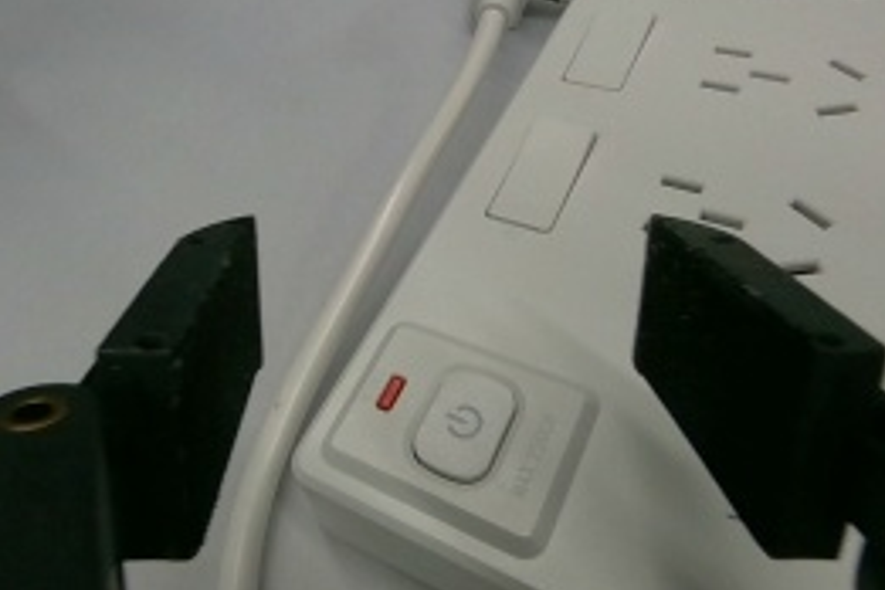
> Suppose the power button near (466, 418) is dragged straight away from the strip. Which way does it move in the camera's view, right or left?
Left.
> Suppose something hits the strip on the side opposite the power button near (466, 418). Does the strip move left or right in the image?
Left.
